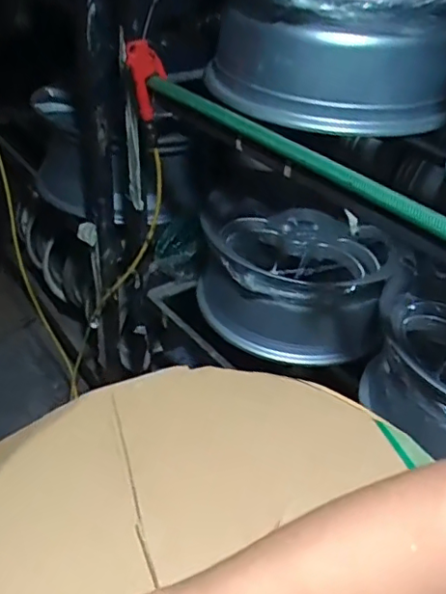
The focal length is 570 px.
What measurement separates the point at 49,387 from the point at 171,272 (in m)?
0.964

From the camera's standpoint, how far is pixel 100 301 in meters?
1.558

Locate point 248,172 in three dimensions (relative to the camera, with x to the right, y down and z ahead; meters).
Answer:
(0.063, -0.310, 1.405)

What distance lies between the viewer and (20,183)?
2.116 metres

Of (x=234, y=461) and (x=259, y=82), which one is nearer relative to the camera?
(x=234, y=461)

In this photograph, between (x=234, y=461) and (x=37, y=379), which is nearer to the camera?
(x=234, y=461)

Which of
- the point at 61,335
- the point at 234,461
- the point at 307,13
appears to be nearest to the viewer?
the point at 234,461

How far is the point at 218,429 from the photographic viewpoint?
553 mm

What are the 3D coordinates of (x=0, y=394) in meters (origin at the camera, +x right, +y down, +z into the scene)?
(-0.829, 0.365, 2.091)

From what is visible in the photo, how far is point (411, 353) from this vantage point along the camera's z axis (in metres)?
0.958

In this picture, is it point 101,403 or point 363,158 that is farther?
point 363,158

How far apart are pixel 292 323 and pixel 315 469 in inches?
25.99

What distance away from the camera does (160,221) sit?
1549 millimetres

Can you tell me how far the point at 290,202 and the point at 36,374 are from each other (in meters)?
1.287

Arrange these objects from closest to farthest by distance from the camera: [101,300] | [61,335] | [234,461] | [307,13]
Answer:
[234,461] < [307,13] < [101,300] < [61,335]

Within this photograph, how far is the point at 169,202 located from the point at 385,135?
777 millimetres

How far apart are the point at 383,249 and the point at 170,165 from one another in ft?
2.189

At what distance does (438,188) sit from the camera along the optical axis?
1298mm

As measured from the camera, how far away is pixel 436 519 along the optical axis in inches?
11.32

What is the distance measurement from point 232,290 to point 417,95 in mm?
523

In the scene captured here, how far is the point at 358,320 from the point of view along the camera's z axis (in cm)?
116.6

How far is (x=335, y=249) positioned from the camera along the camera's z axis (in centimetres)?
121.3

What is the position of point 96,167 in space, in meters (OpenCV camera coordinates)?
(-0.305, -0.312, 1.353)
